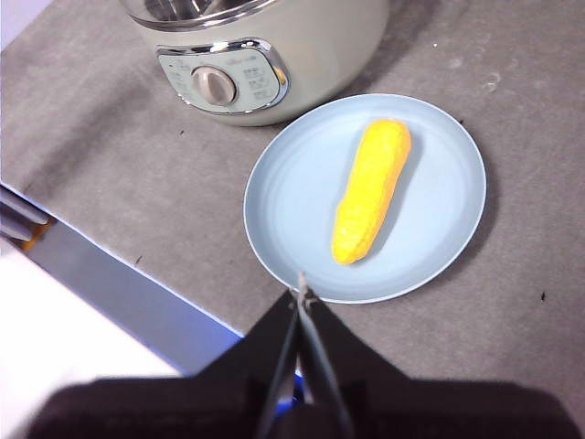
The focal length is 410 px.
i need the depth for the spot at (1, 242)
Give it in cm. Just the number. 48
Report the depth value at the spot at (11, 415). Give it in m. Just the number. 0.37
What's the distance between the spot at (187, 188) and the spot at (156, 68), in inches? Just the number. 9
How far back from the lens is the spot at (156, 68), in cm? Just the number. 55
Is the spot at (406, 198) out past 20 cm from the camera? Yes.
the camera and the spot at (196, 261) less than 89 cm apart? Yes.
